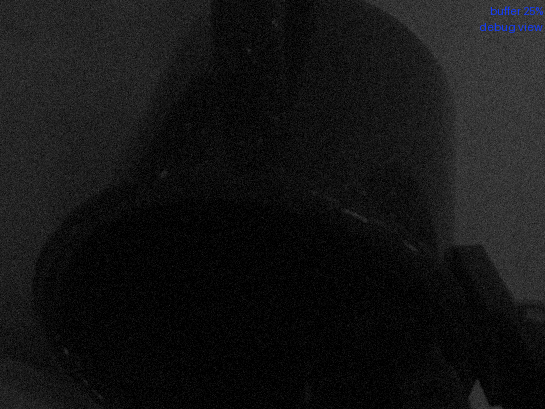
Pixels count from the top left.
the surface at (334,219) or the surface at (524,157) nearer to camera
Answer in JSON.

{"result": "surface at (334,219)"}

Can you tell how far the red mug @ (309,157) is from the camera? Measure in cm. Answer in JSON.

{"result_cm": 14.4}

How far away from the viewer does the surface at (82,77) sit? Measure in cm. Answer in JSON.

{"result_cm": 28.6}

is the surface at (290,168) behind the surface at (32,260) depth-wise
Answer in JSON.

{"result": false}

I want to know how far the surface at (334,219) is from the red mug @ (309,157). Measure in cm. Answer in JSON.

{"result_cm": 1.3}

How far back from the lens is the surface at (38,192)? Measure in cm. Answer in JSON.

{"result_cm": 29.9}

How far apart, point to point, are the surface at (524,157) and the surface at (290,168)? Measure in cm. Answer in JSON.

{"result_cm": 16.9}

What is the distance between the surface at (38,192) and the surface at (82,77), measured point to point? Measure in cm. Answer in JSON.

{"result_cm": 4.5}

